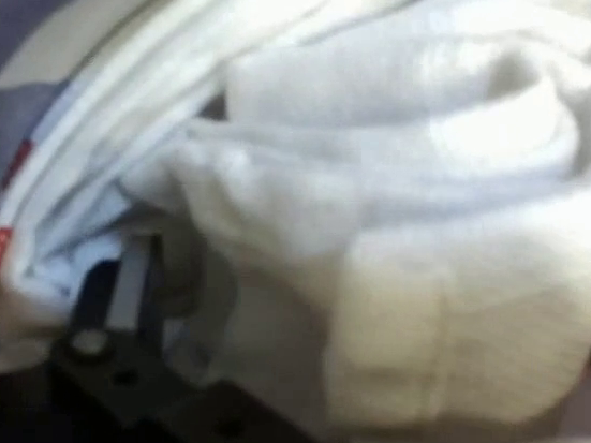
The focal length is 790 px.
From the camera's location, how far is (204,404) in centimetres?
9.5

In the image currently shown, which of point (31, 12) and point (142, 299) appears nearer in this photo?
point (31, 12)

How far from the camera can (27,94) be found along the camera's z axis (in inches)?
4.42

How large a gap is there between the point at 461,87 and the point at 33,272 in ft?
0.257

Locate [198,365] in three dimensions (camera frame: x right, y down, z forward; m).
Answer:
(-0.017, 0.025, 0.140)

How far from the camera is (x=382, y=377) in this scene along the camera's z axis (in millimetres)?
121

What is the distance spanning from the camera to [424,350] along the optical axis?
0.390 ft

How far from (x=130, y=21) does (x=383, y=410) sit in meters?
0.071

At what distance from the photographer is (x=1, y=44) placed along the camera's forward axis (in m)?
0.102

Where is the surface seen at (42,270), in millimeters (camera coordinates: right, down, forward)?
(-44, 9, 135)

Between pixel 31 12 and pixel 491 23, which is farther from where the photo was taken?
pixel 491 23

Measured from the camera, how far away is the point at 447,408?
124 millimetres

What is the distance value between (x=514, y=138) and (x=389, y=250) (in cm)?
2.8

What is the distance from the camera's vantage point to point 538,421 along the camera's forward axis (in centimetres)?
12.6

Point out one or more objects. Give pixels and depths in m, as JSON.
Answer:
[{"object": "white rolled towel", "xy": [502, 241], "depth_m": 0.114}]

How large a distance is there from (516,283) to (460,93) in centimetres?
3.2

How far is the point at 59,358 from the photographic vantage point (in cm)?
11.0
